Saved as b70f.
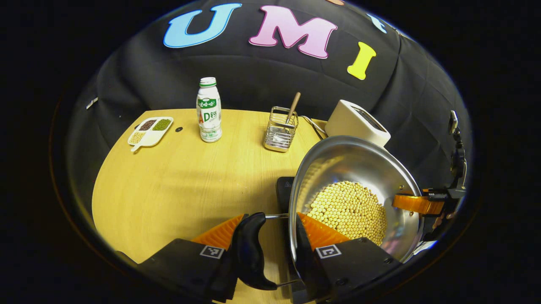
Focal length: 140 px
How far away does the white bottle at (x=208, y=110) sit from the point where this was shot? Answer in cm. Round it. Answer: 29 centimeters
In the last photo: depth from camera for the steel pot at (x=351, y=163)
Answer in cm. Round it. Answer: 22 centimeters
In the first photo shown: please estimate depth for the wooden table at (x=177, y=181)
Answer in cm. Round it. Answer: 26 centimeters
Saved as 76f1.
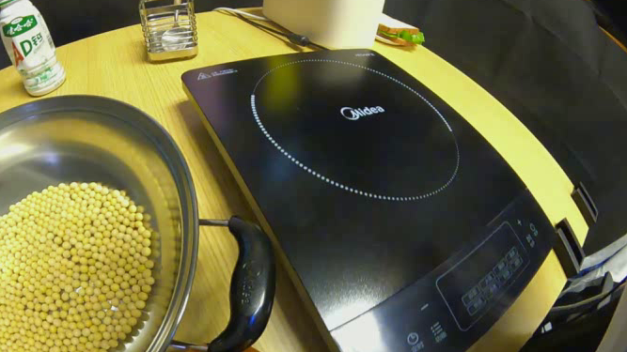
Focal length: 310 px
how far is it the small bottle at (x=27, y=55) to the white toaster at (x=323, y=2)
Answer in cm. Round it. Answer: 42 centimeters
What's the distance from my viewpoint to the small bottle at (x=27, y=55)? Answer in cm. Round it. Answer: 22 centimeters
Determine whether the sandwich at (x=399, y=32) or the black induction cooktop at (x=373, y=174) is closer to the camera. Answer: the black induction cooktop
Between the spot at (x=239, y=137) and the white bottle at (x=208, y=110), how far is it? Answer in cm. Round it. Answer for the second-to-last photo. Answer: 14 centimeters
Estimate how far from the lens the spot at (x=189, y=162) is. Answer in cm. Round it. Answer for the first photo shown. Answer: 30 centimeters
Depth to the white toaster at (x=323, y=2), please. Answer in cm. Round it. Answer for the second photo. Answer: 38 centimeters
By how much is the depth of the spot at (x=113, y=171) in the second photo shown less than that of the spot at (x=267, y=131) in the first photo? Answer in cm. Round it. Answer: 16 centimeters
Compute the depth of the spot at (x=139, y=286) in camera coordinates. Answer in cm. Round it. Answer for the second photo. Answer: 16 centimeters
